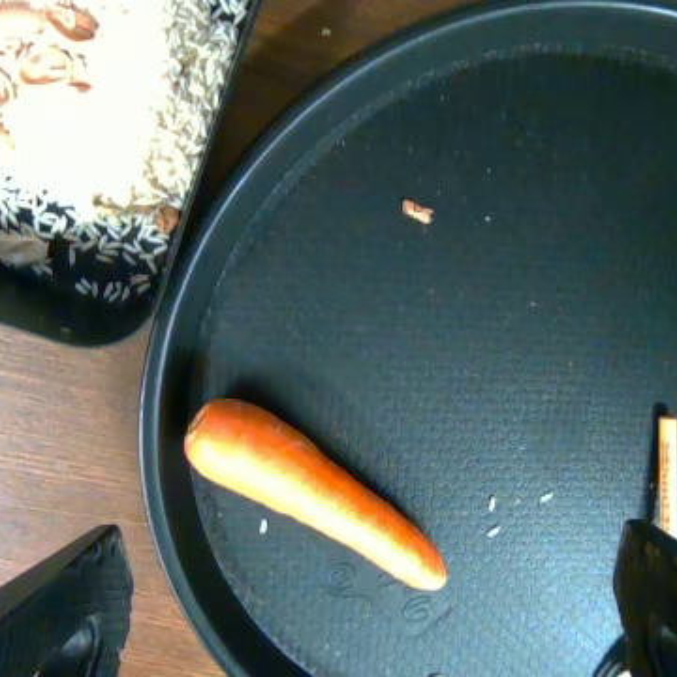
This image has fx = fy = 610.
Is the separation between the thin wooden stick @ column 670, row 450 and the tool tip below 19 cm?
Answer:
No
how much further does the gripper need to advance to be level with the orange carrot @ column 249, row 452
Use cm.
Answer:
12.3 cm
Which way should the end effector shift to line up with the orange carrot, left or right?
Answer:
Left
